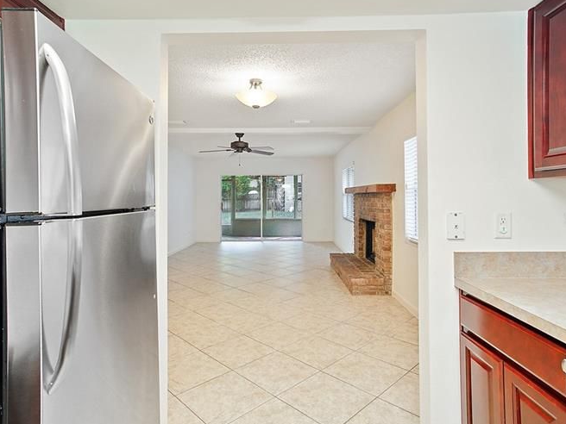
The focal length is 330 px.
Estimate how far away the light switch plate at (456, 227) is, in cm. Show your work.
Edges: (455, 211), (455, 240)
Physical span ≈ 13.8 cm
Apparent span = 240 − 211 = 29 px
Depth = focal length × physical span ÷ apparent span = 330 × 13.8 ÷ 29 = 157.0 cm
